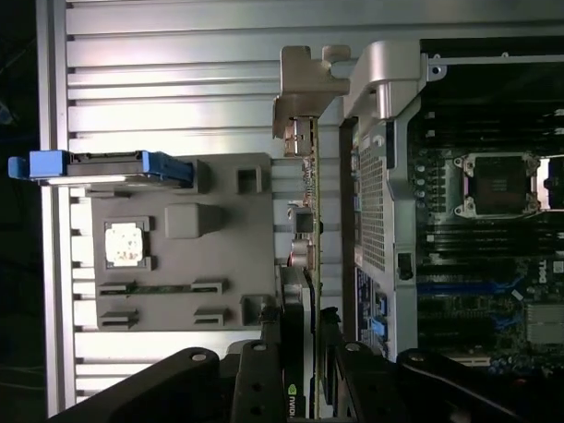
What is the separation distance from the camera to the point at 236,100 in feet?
1.45

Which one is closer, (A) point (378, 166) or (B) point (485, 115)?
(A) point (378, 166)

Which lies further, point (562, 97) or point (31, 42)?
point (31, 42)

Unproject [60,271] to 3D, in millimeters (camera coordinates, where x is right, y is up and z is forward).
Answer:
(-279, -76, 452)

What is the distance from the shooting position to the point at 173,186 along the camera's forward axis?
0.38 m

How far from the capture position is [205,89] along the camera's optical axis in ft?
1.45

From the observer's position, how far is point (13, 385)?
1.35 meters

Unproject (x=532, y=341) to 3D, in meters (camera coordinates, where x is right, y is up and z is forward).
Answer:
(0.286, -0.148, 0.413)

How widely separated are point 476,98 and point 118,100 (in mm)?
417

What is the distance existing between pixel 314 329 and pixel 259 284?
0.990ft

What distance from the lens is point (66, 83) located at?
450mm

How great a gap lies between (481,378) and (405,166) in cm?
21.4

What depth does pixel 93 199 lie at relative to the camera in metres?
0.44

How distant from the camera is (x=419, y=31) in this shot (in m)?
0.43

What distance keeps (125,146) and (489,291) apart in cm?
46.7

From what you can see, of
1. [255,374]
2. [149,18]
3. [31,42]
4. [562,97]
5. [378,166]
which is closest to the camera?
[255,374]

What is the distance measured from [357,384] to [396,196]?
0.665 feet

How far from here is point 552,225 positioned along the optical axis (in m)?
0.42

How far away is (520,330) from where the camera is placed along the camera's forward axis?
418 mm

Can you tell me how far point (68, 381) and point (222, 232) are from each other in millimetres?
273

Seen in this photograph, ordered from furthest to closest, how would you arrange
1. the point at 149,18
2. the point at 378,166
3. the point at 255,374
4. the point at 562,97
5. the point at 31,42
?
the point at 31,42 → the point at 149,18 → the point at 562,97 → the point at 378,166 → the point at 255,374

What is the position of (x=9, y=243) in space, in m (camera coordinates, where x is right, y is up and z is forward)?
(-1.018, -0.119, 1.334)

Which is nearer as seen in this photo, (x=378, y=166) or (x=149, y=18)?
(x=378, y=166)
